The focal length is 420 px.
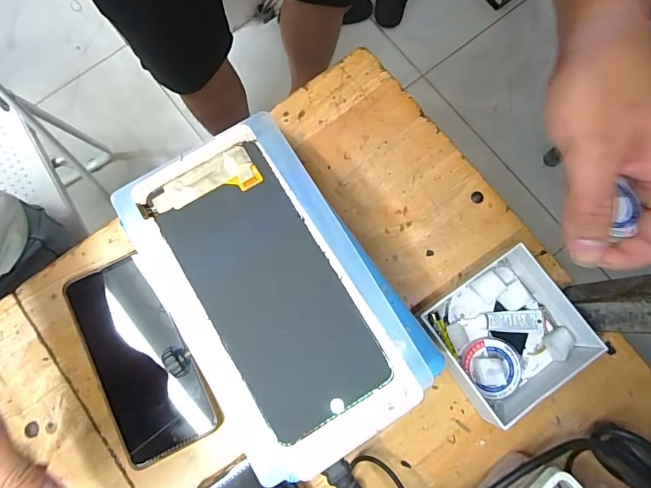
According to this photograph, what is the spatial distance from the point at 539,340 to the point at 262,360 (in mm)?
250

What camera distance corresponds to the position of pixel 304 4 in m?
0.706

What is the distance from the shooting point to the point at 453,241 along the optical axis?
1.258ft

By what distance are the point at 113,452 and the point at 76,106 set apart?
109.7cm

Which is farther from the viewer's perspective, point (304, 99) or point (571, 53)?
point (304, 99)

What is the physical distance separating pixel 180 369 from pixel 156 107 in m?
1.102

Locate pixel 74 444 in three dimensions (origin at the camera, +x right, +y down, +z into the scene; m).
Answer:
(-0.205, 0.164, 0.346)

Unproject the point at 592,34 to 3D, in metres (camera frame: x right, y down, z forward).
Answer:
(0.135, -0.106, 0.214)

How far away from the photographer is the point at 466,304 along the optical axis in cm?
36.7

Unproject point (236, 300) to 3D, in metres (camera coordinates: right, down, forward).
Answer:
(-0.050, 0.031, 0.236)

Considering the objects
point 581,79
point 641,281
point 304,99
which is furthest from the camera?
point 304,99

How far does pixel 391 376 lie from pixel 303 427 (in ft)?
0.176

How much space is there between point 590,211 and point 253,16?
1.193 meters

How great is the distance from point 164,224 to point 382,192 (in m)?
0.210

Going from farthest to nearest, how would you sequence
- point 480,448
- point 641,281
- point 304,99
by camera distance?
point 304,99 > point 480,448 > point 641,281

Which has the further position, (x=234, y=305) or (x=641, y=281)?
(x=641, y=281)

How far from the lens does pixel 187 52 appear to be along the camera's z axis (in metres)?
0.671

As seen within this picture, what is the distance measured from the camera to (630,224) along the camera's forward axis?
23.4 centimetres

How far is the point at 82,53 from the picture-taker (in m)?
1.187

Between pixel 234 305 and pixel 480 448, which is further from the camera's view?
pixel 480 448

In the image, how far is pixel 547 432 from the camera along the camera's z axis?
0.346m

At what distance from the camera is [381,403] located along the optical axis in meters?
0.226

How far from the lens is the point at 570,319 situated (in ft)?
1.101
